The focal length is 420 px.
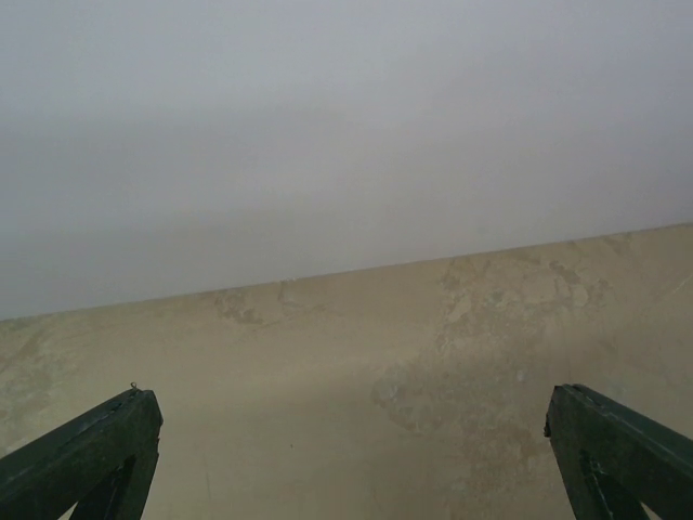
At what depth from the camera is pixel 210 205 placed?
0.43 metres

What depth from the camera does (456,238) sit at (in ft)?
1.91

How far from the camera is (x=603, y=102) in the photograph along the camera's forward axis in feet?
1.52

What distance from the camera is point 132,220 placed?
0.42 metres

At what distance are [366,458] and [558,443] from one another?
35.9cm

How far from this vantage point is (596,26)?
39.0 cm

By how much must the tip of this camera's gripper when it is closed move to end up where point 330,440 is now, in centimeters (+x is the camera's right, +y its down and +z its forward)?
(-1.9, 14.6, 32.8)

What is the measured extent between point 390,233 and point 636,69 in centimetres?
31.6

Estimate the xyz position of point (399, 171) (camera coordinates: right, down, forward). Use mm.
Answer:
(56, -98, 464)

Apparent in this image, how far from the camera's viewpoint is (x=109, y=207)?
1.328ft

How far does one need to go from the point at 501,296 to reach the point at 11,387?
575 millimetres

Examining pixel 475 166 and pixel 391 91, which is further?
pixel 475 166

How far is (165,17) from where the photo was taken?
299 millimetres

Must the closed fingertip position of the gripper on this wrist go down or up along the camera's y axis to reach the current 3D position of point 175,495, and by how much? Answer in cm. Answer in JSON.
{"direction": "down", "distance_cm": 17.8}

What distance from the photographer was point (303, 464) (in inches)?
15.99

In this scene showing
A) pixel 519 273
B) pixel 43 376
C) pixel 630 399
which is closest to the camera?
pixel 43 376

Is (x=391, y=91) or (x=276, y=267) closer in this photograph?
(x=391, y=91)

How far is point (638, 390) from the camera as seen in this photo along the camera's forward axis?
49.2cm

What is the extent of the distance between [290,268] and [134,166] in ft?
0.72

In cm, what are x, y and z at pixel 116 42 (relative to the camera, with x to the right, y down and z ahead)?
(-16.8, -15.8, 30.3)

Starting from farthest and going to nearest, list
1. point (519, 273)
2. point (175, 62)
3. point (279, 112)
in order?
point (519, 273), point (279, 112), point (175, 62)

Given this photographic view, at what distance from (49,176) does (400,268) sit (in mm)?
407

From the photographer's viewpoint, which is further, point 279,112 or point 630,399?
point 630,399

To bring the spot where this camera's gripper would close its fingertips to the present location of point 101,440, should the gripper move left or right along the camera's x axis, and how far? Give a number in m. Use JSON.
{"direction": "left", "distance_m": 0.045}

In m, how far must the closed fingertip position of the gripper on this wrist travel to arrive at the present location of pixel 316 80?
0.33

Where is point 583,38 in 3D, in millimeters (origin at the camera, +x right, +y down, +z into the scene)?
(223, -211, 397)

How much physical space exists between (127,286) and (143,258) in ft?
0.17
